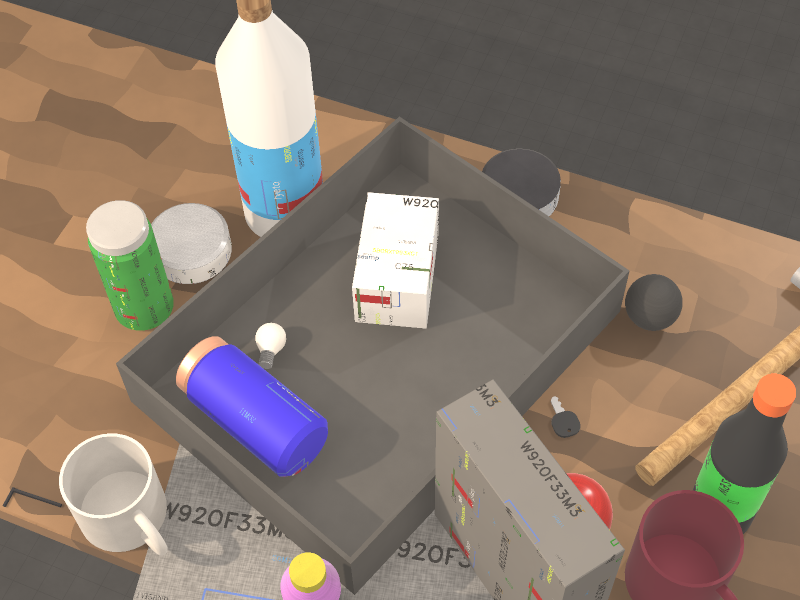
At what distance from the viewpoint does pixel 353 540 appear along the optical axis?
3.928 feet

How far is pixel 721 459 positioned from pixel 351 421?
0.36 metres

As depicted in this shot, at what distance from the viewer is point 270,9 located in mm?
1155

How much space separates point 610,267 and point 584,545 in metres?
0.38

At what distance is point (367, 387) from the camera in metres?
1.28

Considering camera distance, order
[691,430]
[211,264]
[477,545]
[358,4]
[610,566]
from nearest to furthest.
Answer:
[610,566]
[477,545]
[691,430]
[211,264]
[358,4]

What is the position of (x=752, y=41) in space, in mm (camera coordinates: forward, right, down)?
(2407, 652, -478)

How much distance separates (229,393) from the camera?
1.21 m

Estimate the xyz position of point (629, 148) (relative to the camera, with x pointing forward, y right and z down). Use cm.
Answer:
(227.5, 40.1, -26.5)

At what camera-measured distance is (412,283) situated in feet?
4.17

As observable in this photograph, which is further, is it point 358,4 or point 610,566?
point 358,4

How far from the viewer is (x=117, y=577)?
6.116ft

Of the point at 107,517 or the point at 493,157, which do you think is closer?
the point at 107,517

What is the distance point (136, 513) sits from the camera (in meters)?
1.15

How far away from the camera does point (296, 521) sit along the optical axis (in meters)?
1.14

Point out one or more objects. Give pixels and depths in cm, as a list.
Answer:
- hex key (31,496): 122.7 cm

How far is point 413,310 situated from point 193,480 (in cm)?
27.0

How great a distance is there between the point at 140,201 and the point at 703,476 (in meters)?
0.67
